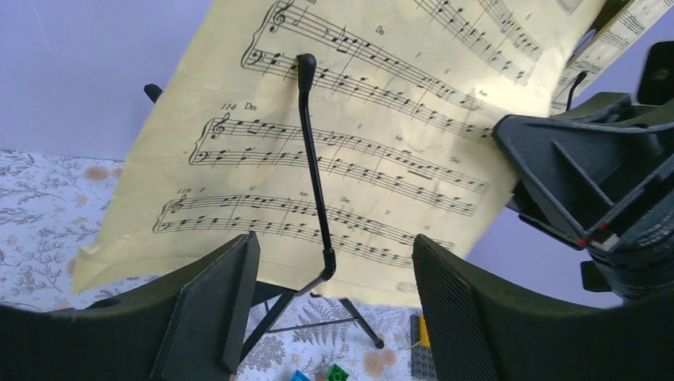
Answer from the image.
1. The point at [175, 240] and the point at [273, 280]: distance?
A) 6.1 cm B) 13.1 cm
A)
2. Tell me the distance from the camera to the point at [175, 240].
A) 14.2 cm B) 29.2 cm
A)
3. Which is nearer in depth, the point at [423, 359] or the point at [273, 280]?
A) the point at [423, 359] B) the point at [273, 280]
B)
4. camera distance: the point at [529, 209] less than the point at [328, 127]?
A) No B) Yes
A)
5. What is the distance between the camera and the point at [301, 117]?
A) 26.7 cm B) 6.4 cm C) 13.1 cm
C)
